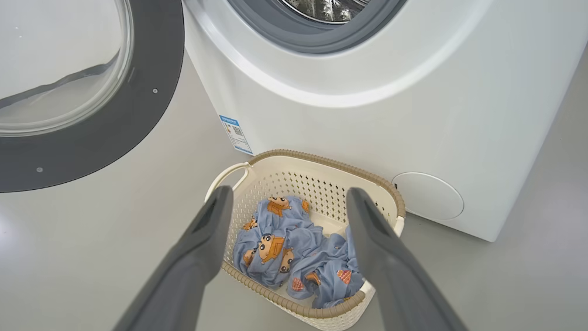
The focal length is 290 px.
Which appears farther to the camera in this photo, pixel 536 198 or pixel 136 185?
pixel 136 185

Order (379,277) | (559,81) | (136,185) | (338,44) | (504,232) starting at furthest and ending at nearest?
1. (136,185)
2. (504,232)
3. (338,44)
4. (559,81)
5. (379,277)

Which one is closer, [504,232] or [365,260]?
[365,260]

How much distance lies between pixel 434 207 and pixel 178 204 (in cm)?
53.7

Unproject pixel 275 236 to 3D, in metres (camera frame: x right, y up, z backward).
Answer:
(-0.031, -0.114, -0.471)

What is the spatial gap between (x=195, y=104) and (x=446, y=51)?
0.879m

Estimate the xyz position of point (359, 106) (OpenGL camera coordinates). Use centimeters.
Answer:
(9.1, 8.2, -40.9)

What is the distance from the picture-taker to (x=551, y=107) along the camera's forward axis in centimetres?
27.0

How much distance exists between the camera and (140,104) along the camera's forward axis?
0.459 metres

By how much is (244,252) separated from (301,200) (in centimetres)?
14.6

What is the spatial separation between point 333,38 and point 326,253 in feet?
0.938

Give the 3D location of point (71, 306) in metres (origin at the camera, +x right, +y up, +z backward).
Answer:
(-0.432, -0.275, -0.542)

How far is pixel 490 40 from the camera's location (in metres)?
0.260

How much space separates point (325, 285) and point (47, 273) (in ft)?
2.079

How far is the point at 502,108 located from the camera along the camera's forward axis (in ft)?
0.974

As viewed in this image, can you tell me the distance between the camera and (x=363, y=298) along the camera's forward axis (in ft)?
1.059

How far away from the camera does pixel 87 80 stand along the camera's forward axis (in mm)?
401

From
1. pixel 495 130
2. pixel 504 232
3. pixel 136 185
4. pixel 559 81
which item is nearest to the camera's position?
pixel 559 81

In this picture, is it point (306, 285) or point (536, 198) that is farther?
point (536, 198)

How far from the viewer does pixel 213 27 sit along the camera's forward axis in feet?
1.575

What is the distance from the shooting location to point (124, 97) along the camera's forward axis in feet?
1.427

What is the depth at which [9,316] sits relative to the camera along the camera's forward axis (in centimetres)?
55.2

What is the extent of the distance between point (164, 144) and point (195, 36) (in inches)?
18.28
